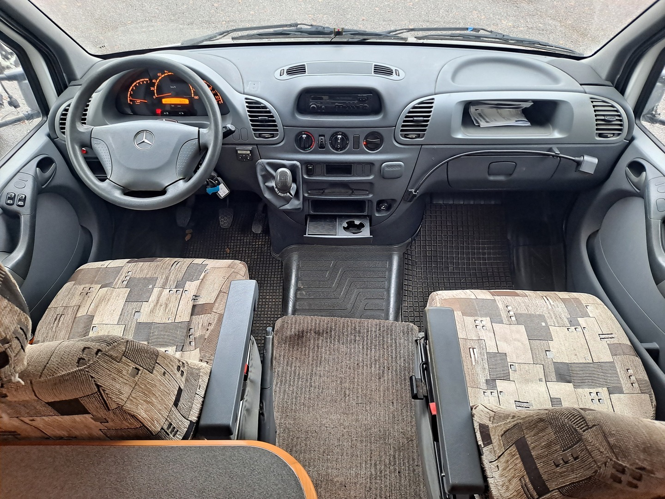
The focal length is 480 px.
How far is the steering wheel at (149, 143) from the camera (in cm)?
122.2
